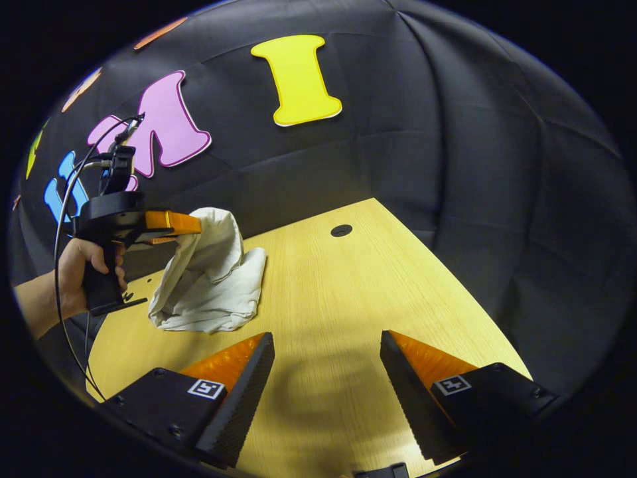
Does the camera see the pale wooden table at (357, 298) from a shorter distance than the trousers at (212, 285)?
Yep.

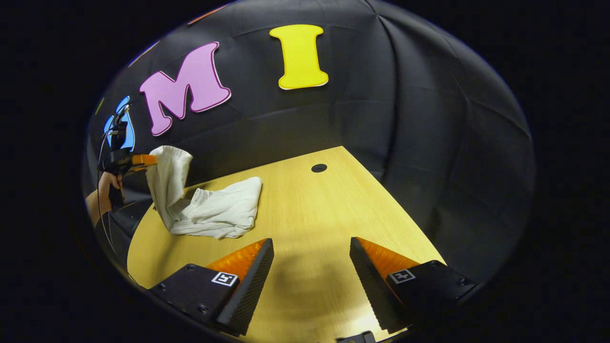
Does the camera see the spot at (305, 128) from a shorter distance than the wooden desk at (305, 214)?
Nope.

